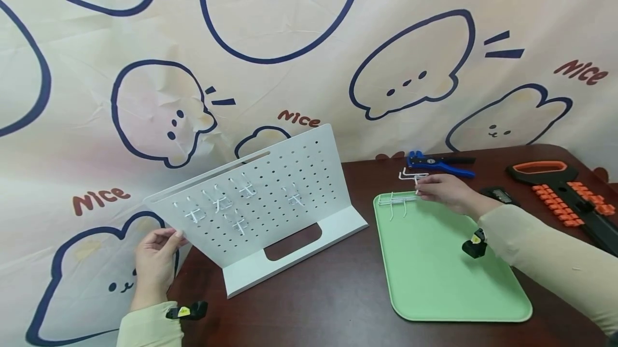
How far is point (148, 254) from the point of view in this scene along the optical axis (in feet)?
1.28

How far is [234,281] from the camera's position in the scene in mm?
504

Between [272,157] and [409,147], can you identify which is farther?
[409,147]

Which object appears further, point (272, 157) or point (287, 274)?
point (287, 274)

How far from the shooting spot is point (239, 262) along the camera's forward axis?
54.1 centimetres

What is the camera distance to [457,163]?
635 millimetres

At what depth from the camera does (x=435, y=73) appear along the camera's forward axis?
1.702 ft

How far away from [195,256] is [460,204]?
615 mm

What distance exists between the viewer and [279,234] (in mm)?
556

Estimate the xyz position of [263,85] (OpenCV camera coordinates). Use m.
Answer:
(-0.112, -0.216, 0.507)

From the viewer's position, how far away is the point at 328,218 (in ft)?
1.92

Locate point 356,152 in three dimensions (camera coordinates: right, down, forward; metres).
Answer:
(0.126, -0.072, 0.702)

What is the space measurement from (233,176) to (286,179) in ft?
0.35

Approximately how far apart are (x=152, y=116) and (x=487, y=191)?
0.79 m

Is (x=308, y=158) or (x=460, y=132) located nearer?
(x=308, y=158)

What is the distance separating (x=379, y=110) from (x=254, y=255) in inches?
20.07

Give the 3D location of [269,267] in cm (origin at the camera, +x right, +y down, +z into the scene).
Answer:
(-10.1, 23.3, 51.6)

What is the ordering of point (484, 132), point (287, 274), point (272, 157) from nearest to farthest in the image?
point (272, 157)
point (287, 274)
point (484, 132)

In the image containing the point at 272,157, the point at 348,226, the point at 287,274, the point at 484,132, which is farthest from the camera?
the point at 484,132

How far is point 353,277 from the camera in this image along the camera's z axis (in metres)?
0.47

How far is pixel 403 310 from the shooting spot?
0.40 meters

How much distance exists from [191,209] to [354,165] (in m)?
0.48

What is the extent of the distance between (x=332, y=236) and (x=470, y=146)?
497 millimetres
